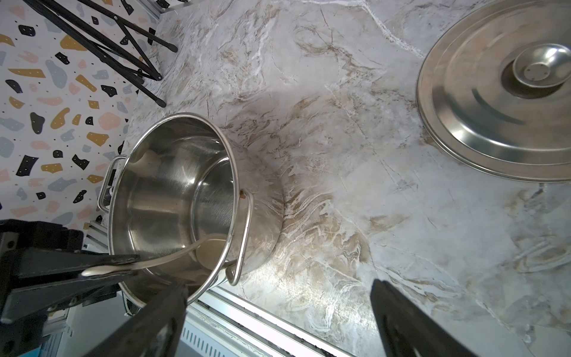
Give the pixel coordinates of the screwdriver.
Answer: I don't see any screwdriver in this image.
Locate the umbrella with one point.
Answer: The camera can't see the umbrella from here.
